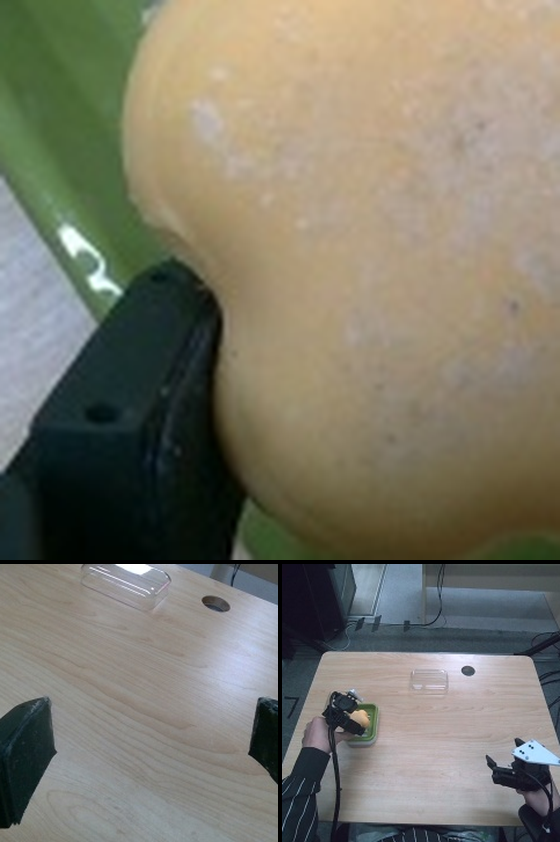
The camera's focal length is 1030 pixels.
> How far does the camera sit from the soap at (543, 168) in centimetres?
6.9 centimeters
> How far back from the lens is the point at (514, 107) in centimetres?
7.0 centimeters
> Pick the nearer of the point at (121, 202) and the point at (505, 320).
the point at (505, 320)
